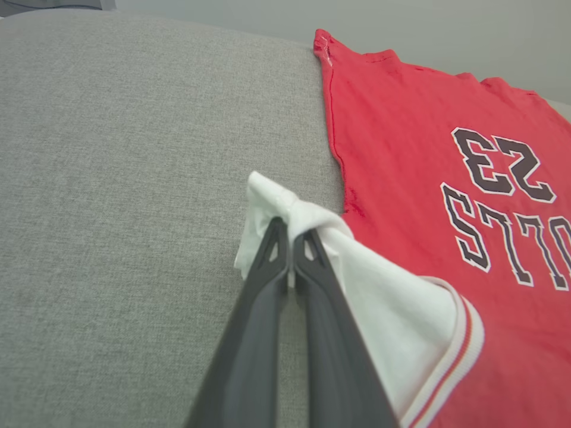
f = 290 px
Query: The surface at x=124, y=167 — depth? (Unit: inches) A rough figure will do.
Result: 7 in
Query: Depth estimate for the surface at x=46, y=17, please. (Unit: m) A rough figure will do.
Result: 0.29 m
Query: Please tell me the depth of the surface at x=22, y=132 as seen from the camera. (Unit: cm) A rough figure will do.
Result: 19 cm
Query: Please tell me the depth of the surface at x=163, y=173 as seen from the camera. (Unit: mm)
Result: 191 mm
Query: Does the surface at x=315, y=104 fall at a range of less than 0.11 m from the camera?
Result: no
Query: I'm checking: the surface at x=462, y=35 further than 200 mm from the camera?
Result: yes
